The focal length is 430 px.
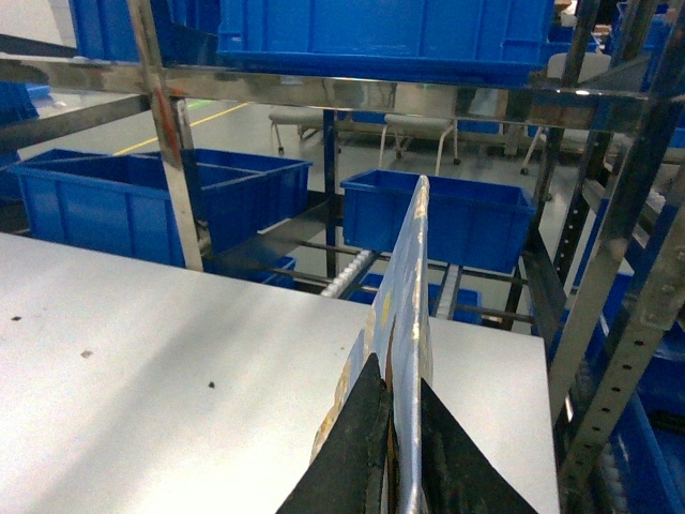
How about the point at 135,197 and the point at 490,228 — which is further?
the point at 490,228

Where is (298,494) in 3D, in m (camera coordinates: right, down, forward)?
(-0.007, 0.033, 0.061)

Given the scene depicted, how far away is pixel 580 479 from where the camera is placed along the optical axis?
76.3 cm

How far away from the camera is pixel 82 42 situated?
0.959 m

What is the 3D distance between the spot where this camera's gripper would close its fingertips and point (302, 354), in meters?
0.520

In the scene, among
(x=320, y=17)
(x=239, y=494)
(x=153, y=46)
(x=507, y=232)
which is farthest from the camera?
(x=507, y=232)

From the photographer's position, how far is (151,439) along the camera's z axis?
0.488 metres

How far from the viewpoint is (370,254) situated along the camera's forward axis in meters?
1.122

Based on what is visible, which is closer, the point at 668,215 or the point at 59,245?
the point at 668,215

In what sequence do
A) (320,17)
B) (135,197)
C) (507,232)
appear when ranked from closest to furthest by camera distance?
(320,17) → (135,197) → (507,232)

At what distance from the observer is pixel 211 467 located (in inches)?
17.94

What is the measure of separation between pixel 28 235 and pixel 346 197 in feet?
2.741

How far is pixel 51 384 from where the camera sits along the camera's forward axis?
0.557 m

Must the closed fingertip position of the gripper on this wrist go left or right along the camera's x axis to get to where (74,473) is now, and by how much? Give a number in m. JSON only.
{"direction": "left", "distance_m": 0.301}

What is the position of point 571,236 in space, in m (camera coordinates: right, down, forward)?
(0.591, -0.079, 1.143)

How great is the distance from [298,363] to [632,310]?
0.468 meters

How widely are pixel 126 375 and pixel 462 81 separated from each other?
0.578 m

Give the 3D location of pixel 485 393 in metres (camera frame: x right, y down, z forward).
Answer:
(0.177, 0.166, 0.557)

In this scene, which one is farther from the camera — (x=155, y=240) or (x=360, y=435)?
(x=155, y=240)

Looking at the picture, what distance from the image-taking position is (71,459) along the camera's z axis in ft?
1.532

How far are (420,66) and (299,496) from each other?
0.532m

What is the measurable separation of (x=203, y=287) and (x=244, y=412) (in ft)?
0.962

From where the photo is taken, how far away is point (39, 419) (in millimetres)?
512

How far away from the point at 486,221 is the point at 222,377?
727mm

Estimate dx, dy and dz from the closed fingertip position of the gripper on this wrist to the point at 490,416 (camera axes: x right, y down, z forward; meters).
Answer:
(0.164, 0.162, 0.424)

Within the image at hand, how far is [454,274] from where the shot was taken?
3.362ft

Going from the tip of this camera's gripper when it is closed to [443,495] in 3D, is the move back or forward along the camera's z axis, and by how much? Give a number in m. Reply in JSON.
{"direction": "back", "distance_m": 0.038}
